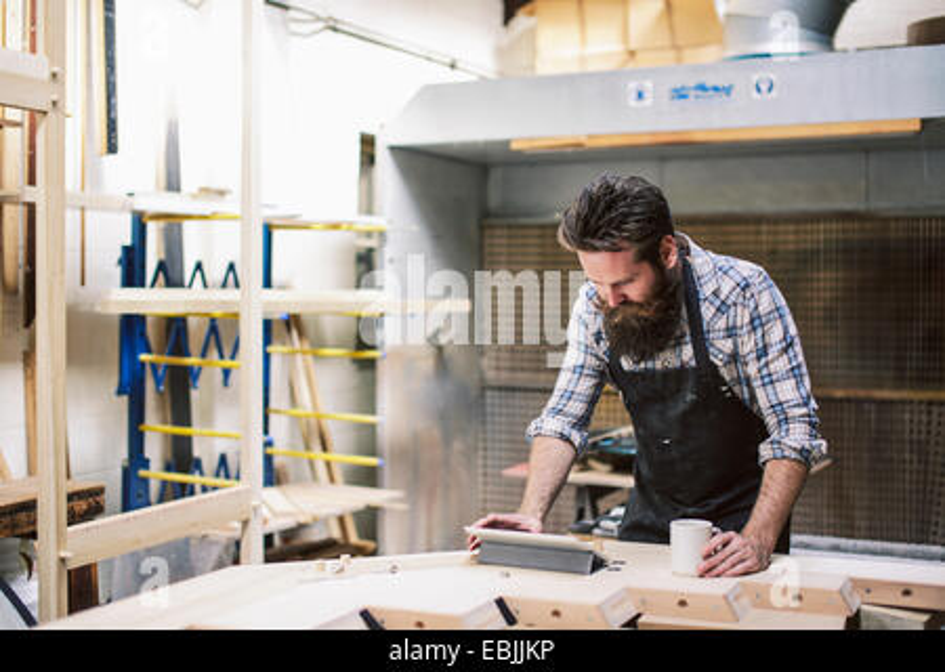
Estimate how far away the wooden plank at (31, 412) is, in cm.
314.6
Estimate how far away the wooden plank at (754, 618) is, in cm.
179.3
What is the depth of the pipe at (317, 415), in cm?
402.0
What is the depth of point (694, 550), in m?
1.846
